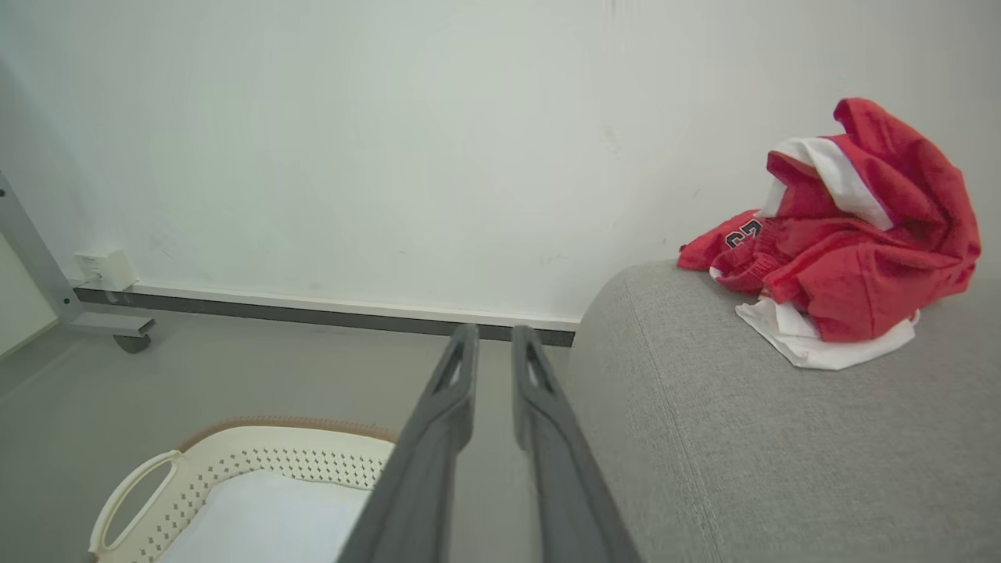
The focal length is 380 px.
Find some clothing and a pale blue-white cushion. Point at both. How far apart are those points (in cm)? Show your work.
Clothing: at (852, 267), depth ≈ 24.4 cm
Pale blue-white cushion: at (266, 515), depth ≈ 46.4 cm
Offset in the image plane ≈ 59.6 cm
Depth offset = 46.4 - 24.4 = 22.0 cm
Distance = sqrt(offset in the image plane^2 + depth offset^2) = sqrt(59.6^2 + 22.0^2) = 63.5 cm
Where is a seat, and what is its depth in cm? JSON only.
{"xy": [742, 454], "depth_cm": 22.9}
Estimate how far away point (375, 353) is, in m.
0.803
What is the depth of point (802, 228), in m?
0.286
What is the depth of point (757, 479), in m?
0.215
